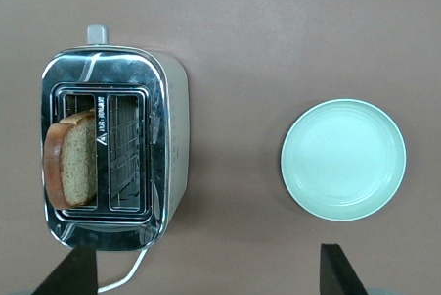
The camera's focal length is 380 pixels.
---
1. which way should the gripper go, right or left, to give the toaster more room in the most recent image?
right
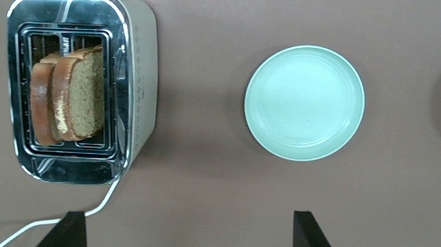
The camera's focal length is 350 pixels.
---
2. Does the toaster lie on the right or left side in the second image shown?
left
